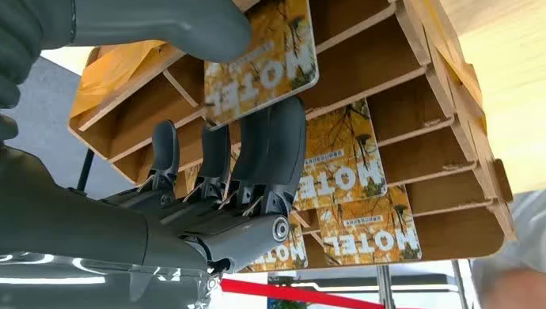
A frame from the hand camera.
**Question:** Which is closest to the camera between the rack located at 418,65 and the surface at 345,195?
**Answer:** rack located at 418,65

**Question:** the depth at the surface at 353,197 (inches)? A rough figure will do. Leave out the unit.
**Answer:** 8

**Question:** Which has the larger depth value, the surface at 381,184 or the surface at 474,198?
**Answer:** surface at 474,198

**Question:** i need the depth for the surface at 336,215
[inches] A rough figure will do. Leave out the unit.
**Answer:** 11

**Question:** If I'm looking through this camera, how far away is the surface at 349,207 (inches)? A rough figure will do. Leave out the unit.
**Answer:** 11

